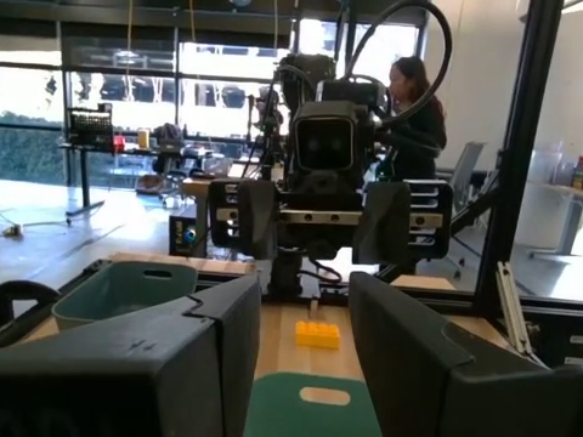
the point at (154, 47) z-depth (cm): 400.9
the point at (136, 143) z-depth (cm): 378.6
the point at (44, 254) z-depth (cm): 276.4
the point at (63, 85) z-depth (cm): 395.2
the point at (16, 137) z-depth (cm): 396.6
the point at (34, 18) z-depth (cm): 384.0
